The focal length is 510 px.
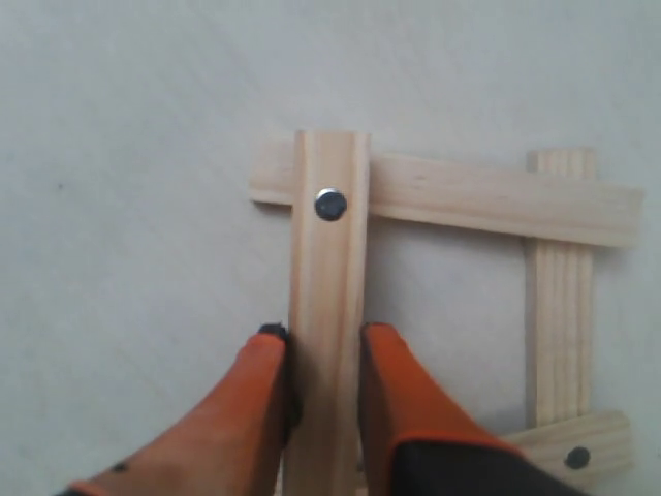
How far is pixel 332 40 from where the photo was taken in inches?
5.42

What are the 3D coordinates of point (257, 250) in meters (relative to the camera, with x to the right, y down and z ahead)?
(-0.020, 0.006, 0.141)

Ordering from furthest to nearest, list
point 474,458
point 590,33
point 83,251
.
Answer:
point 590,33 → point 83,251 → point 474,458

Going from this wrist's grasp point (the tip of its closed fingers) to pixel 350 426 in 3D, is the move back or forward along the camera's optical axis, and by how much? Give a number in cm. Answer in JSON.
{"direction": "back", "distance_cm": 4.4}

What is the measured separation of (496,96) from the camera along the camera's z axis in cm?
14.9

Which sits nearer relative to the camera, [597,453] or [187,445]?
[187,445]

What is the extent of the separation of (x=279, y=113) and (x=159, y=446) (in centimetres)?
9.4

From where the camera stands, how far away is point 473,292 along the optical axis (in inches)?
6.14

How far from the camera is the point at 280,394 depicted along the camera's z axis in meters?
0.085

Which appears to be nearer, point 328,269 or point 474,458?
point 474,458

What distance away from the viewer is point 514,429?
0.165m

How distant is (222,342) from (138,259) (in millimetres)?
32

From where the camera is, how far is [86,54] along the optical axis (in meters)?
0.126

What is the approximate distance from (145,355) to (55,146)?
0.193 ft

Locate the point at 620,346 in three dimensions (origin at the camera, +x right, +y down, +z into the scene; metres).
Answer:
(0.096, 0.039, 0.170)

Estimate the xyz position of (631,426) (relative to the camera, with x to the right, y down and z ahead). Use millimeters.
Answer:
(103, 67, 175)

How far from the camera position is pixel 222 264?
14.0 centimetres

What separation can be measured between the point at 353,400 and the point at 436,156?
0.278ft

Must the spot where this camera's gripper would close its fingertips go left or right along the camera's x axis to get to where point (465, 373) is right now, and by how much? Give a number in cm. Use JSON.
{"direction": "right", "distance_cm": 4.3}

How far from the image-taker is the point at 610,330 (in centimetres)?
16.8

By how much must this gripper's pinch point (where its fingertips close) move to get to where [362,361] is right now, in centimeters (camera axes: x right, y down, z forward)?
(0.7, -0.6, -2.0)

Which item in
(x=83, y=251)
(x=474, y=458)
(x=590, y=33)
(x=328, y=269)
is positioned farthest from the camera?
(x=590, y=33)

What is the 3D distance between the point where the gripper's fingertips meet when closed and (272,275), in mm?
33

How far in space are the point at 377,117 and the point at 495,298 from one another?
2.62 inches

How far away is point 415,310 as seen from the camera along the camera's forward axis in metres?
0.153

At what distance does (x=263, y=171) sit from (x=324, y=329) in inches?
1.91

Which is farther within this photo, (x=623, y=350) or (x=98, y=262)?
(x=623, y=350)
